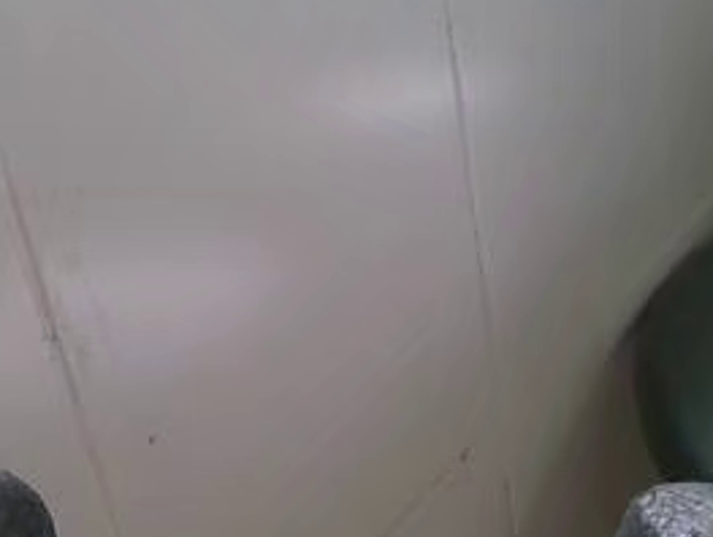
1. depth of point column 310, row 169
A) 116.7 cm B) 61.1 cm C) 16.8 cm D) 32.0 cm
D) 32.0 cm
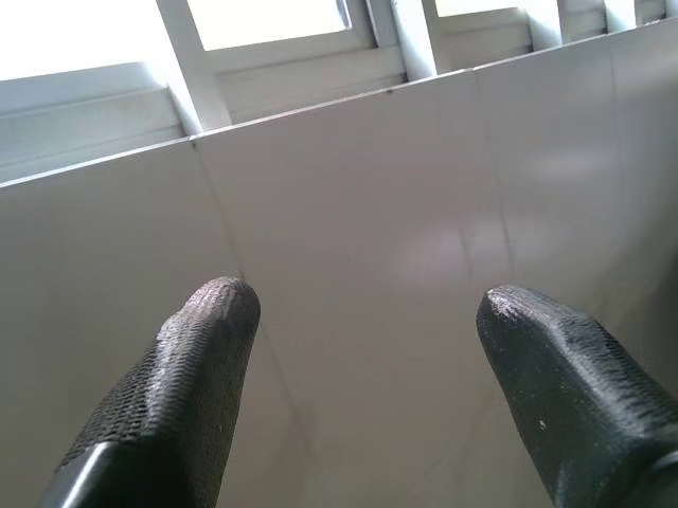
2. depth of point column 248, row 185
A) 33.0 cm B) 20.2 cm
B) 20.2 cm
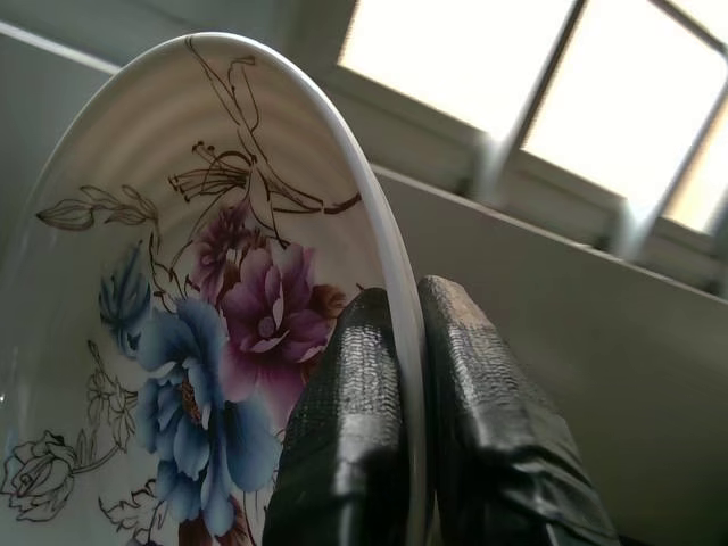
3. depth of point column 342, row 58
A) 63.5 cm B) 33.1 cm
B) 33.1 cm
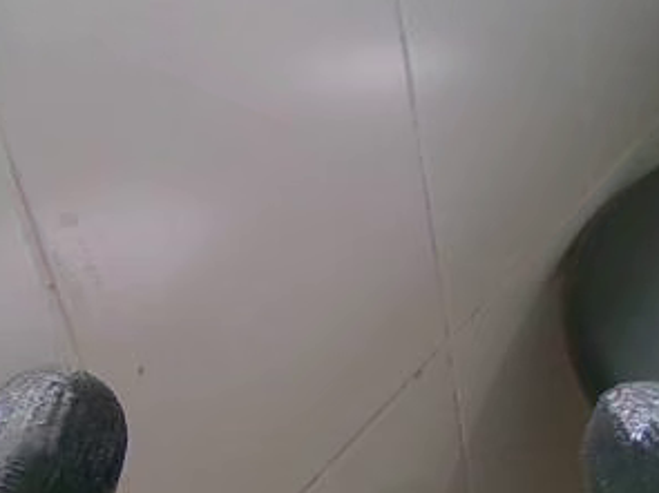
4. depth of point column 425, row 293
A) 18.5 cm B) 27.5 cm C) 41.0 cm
C) 41.0 cm
